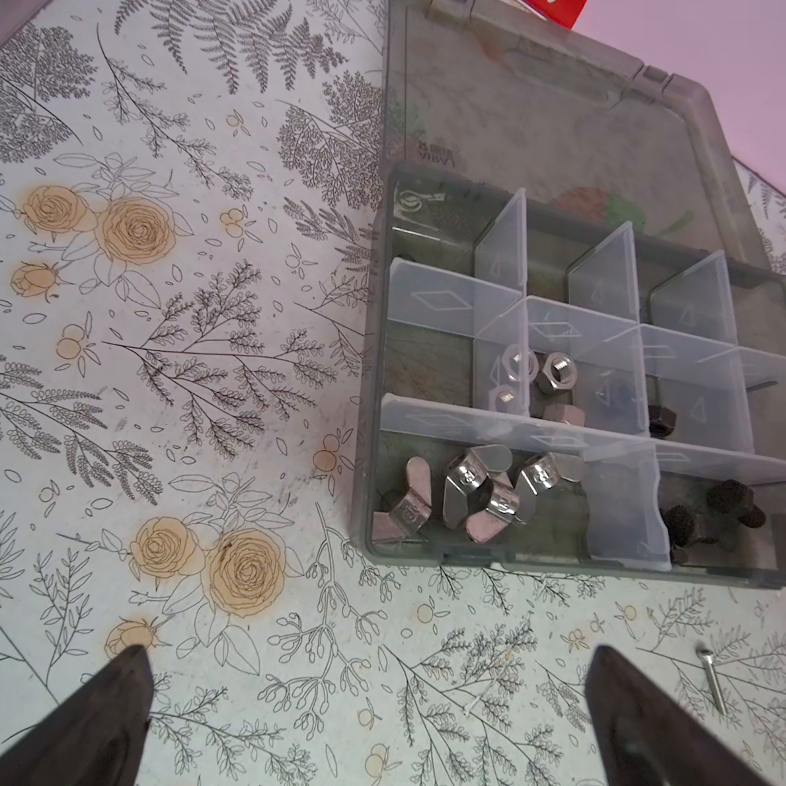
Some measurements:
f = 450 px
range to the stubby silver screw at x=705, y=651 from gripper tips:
28 cm
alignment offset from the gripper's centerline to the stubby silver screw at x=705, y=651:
right by 20 cm and down by 16 cm
